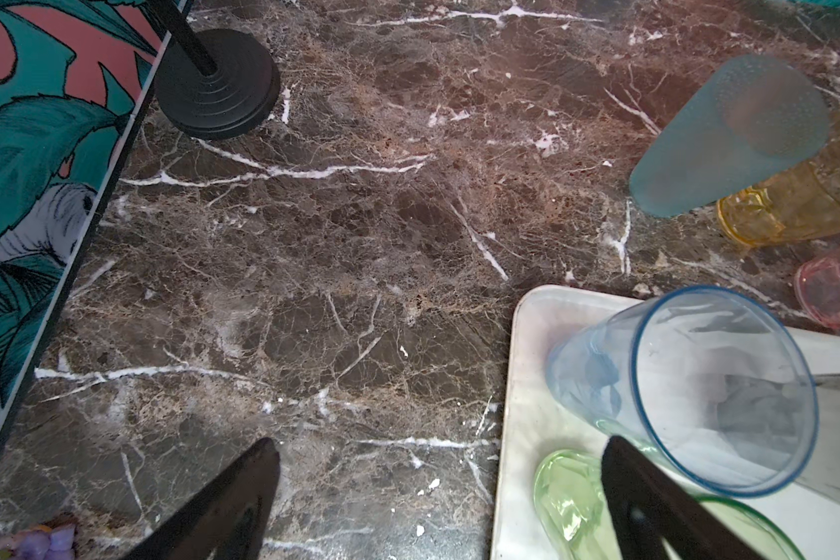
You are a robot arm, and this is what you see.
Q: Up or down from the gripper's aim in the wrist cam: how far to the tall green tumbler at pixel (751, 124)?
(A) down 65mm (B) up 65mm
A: B
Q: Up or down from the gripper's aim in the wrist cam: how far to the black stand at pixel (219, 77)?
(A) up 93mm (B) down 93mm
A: A
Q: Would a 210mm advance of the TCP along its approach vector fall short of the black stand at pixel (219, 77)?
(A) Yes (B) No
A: A
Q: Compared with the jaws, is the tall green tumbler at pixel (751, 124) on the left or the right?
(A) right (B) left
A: A
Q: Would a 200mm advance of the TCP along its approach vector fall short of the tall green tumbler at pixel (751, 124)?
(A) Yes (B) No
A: B
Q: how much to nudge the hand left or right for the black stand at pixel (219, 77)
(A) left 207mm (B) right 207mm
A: A
